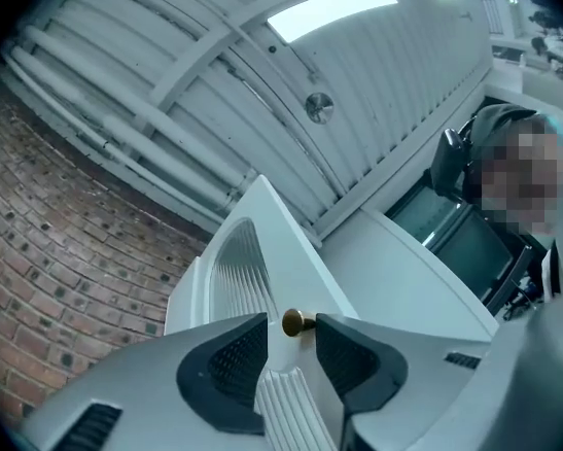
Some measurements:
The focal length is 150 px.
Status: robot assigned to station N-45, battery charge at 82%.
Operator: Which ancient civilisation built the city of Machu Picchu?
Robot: The Inca civilisation
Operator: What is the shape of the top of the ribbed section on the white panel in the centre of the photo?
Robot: The top of the ribbed section is a rounded arch.
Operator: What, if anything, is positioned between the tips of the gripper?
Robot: A small brass-coloured knob is positioned between the tips of the gripper.
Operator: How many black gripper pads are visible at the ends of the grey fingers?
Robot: Two black gripper pads are visible.
Operator: Which is closer to where the photo was taken from, pixel x=249, y=277 or pixel x=410, y=145? Tell me briefly.
Robot: Pixel x=249, y=277, it seems.
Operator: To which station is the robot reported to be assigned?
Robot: The robot is assigned to station N-45.
Operator: Where along the depth axis is pixel x=367, y=314, counting from the camera? Tell me briefly.
Robot: 105cm from the camera.
Operator: Measured from the camera, is the knob at x=294, y=322 farther than pixel x=281, y=97?
Robot: No.
Operator: For this image, determine the depth of pixel x=372, y=131. Tell me briefly.
Robot: Around 138cm.
